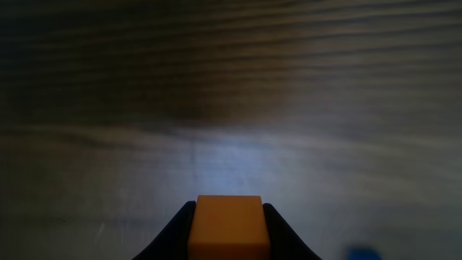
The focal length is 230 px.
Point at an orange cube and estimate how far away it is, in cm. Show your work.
Pixel: (228, 234)
Edges: (191, 227), (266, 227)
Size in pixels = 266 - 191 = 75 px
True size ≈ 2.5 cm
Depth = focal length · true size / size in pixels = 230 · 2.5 / 75 = 7.7 cm
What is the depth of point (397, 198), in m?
0.184
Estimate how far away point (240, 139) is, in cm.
16.9
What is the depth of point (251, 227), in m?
0.079
